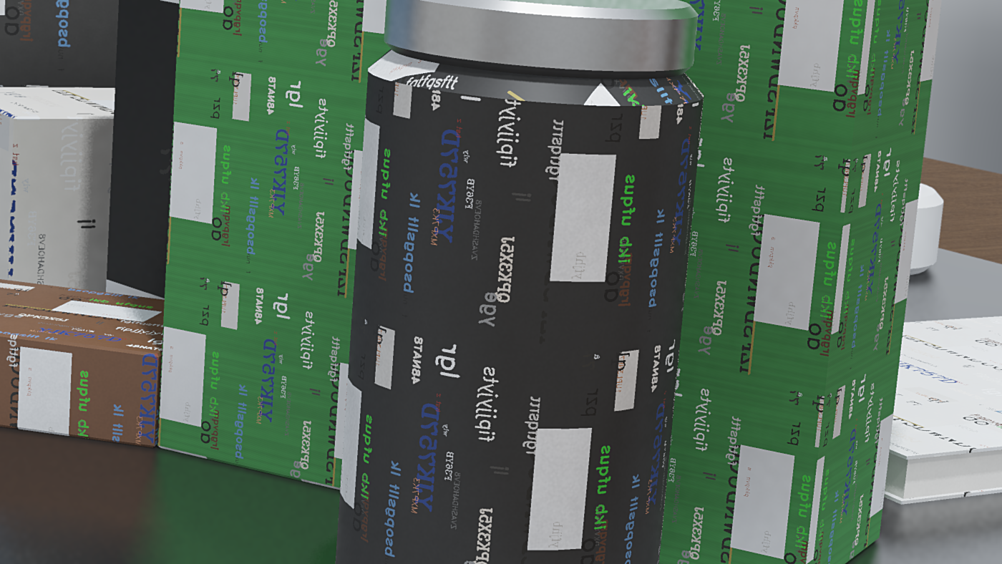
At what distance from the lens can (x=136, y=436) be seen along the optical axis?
0.645 m

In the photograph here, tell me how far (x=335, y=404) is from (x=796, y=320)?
0.447 feet

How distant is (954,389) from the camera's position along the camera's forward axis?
73.1 centimetres

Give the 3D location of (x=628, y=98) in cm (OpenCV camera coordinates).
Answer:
(2.7, -3.9, 48.1)

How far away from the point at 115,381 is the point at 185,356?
23mm

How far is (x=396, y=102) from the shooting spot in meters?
0.489

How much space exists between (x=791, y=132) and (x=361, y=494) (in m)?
0.136

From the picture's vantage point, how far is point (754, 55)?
54.6cm

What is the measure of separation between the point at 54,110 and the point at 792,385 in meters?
0.351

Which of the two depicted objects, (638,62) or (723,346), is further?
(723,346)

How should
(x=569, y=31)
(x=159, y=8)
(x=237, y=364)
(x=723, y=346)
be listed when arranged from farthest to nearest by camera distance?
(x=159, y=8)
(x=237, y=364)
(x=723, y=346)
(x=569, y=31)

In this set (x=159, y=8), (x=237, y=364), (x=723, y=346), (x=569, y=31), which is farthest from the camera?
(x=159, y=8)

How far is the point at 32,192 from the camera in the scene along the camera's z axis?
0.792 m

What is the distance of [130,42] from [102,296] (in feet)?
0.282

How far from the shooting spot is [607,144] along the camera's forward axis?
47.9cm

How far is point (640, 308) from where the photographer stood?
0.493 meters

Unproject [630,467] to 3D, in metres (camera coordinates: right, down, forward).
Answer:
(0.029, 0.041, 0.502)

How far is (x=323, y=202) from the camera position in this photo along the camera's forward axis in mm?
608

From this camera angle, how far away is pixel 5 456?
626mm

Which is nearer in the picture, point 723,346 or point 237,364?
point 723,346

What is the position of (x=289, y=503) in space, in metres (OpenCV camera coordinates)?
(-0.056, 0.059, 0.604)

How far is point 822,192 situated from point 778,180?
0.012 meters

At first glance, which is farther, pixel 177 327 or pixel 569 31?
pixel 177 327
